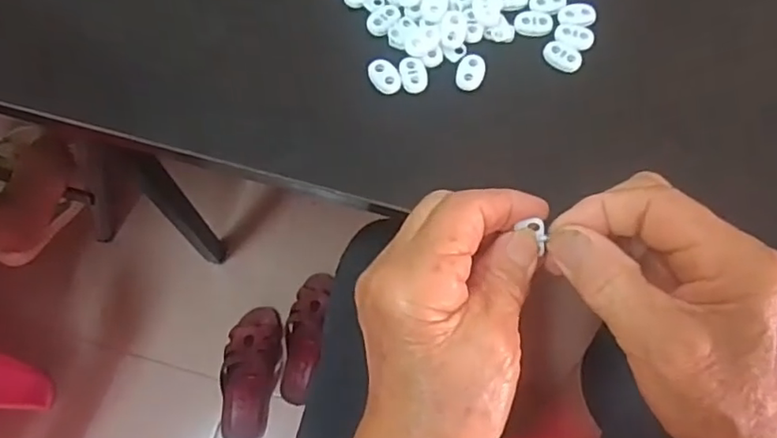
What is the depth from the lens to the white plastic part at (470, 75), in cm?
34.0
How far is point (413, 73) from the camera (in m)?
0.338
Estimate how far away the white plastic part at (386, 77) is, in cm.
33.8
